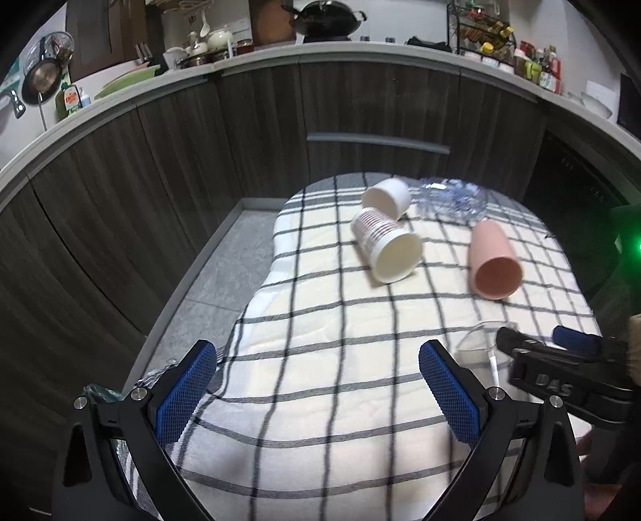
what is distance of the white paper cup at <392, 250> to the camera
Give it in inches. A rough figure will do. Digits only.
11

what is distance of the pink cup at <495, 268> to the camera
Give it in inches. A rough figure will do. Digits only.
10

